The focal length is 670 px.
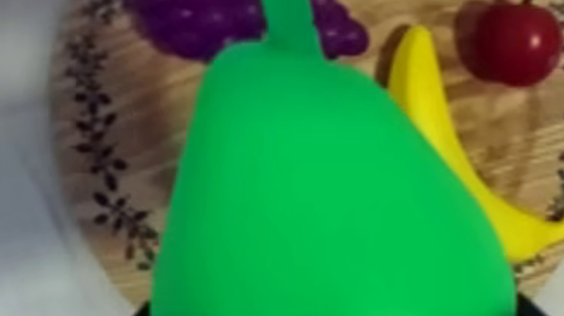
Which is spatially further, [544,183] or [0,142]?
[544,183]

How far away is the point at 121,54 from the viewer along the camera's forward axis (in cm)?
35.7

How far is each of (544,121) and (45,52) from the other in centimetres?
31.0

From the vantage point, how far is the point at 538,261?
16.46 inches

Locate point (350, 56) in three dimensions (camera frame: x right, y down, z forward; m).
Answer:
(0.038, -0.056, 0.363)

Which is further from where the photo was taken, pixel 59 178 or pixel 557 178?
pixel 557 178

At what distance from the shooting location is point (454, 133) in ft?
1.219

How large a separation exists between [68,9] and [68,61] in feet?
0.096

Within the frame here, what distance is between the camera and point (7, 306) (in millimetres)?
361

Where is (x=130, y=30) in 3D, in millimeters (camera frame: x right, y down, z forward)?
(-83, -70, 356)

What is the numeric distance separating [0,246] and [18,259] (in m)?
0.013

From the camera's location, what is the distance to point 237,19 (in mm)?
323

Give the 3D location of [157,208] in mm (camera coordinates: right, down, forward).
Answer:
(-70, 28, 370)

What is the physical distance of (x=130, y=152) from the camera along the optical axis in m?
0.364

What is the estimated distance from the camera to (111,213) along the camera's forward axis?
1.187 ft

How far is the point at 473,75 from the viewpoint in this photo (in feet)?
1.307

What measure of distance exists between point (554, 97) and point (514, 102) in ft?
0.098

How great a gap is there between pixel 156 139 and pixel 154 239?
5.6cm

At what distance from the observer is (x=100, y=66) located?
0.354 m

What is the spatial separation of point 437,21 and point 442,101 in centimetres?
5.5
